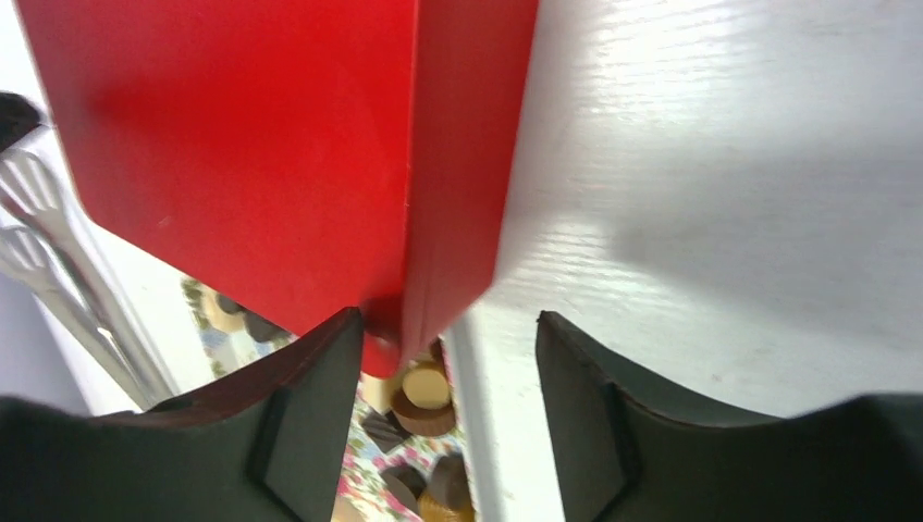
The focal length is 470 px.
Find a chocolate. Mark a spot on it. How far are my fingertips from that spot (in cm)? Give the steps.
Where the fingertips would meet: pixel (448, 318), depth ≈ 14.9 cm
Chocolate: pixel (385, 432), depth ≈ 25.1 cm
Ahead = object depth - fingertip depth = 25.1 - 14.9 = 10.2 cm
Right of the fingertips ≈ -3.5 cm
Down from the fingertips ≈ 7.3 cm
Total distance = √(ahead² + right² + down²) = √(10.2² + (-3.5)² + 7.3²) = 13.0 cm
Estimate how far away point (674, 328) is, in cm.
16.6
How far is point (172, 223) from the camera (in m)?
0.184
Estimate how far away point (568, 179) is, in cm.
16.7
